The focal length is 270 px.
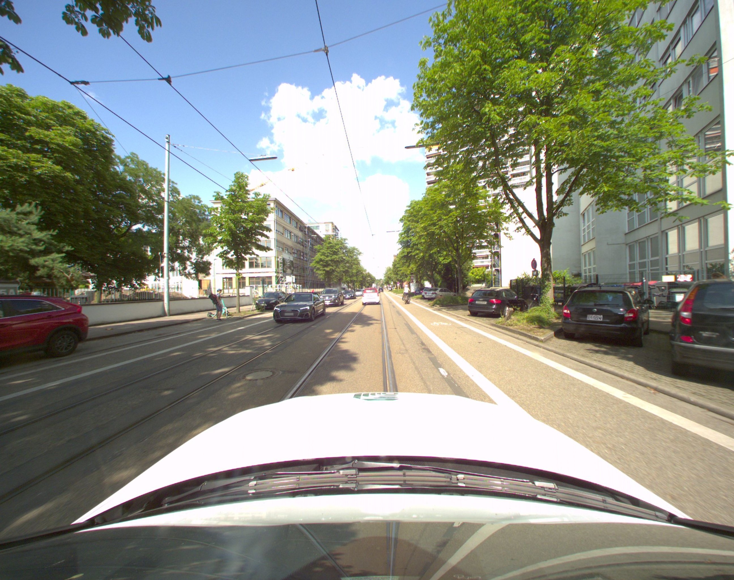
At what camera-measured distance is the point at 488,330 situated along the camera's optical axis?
960 centimetres

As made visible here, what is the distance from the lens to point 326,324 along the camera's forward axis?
463 inches

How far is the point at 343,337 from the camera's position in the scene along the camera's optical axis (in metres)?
8.56

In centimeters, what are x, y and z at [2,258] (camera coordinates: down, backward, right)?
(-140, -1291, -1737)

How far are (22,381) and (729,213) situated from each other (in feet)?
70.5

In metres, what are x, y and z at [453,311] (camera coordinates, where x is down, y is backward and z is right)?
(1.37, -16.76, 4.99)

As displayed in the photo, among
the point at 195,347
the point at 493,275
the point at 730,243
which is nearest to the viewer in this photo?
the point at 195,347

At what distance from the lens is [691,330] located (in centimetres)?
405

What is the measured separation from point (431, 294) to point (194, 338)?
2419 centimetres

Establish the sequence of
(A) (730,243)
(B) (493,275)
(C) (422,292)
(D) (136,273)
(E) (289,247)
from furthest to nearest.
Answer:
(E) (289,247) → (C) (422,292) → (B) (493,275) → (D) (136,273) → (A) (730,243)

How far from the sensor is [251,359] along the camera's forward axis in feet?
20.3

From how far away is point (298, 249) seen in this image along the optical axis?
70.7m

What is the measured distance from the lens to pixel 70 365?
6.35 m

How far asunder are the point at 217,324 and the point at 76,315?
243 inches

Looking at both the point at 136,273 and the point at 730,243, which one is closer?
the point at 730,243

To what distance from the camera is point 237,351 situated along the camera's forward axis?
7058mm

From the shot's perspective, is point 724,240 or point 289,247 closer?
point 724,240

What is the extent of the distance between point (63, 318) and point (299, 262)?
7060cm

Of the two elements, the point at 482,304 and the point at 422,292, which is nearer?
the point at 482,304

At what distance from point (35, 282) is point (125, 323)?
5.21 metres

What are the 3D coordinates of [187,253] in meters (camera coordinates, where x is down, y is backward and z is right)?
(-3.39, -27.11, -18.26)

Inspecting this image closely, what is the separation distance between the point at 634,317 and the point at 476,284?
180 ft

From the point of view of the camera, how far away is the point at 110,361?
6.55 metres
